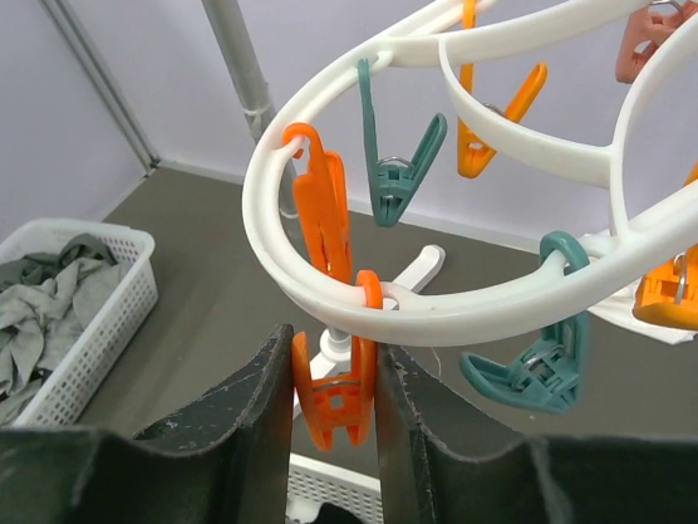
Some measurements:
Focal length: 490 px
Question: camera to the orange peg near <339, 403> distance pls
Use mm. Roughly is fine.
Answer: 142 mm

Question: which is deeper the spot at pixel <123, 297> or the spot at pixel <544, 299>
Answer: The spot at pixel <123, 297>

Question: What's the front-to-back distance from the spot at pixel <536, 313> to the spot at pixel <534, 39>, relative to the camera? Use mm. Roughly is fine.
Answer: 57 mm

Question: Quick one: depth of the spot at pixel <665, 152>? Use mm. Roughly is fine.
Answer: 521 mm

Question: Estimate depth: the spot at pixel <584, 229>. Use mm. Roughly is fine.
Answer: 639 mm

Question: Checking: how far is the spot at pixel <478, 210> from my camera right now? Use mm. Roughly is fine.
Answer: 705 mm

